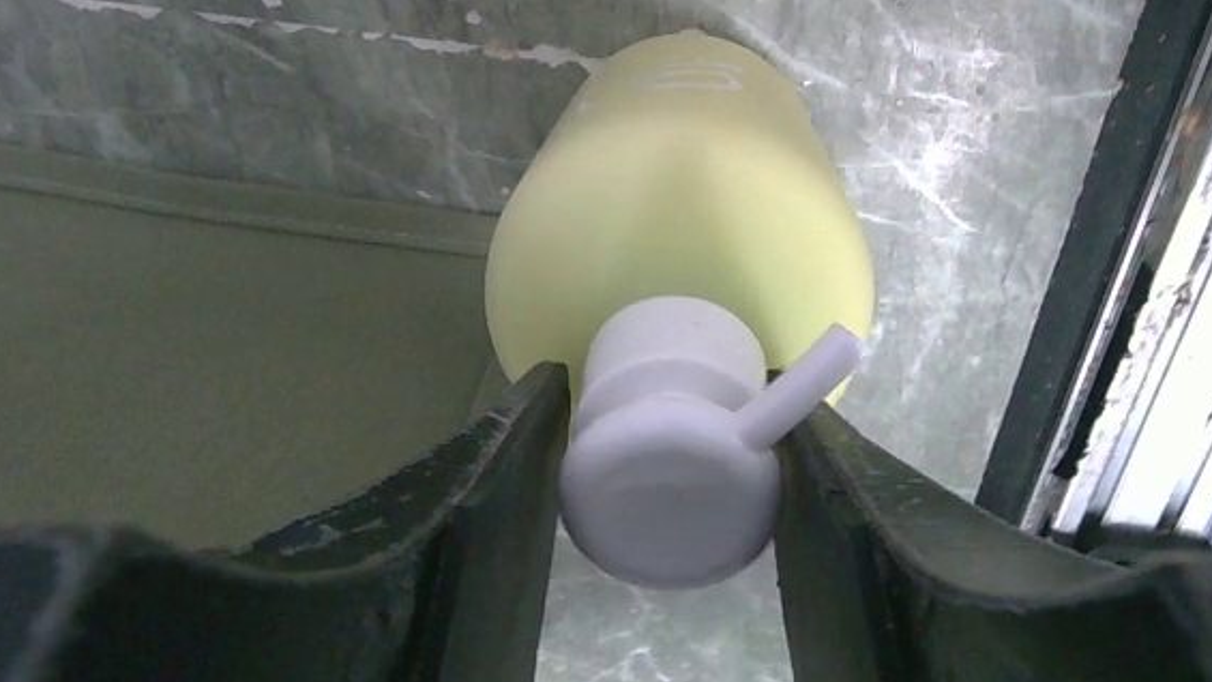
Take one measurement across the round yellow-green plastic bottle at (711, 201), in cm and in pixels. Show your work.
Actual size ≈ 6.3 cm
Endpoints: (503, 214), (844, 193)
Size in the image = √((844 - 503)² + (214 - 193)²) = 342 px
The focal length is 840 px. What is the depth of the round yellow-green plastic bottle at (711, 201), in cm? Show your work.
Depth = focal length · actual size / size in the image = 840 · 6.3 / 342 = 15.5 cm
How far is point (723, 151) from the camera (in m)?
0.147
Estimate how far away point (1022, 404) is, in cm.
31.0
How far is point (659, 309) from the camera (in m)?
0.136
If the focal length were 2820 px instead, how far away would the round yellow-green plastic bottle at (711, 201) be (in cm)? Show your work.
Depth = focal length · actual size / size in the image = 2820 · 6.3 / 342 = 51.9 cm
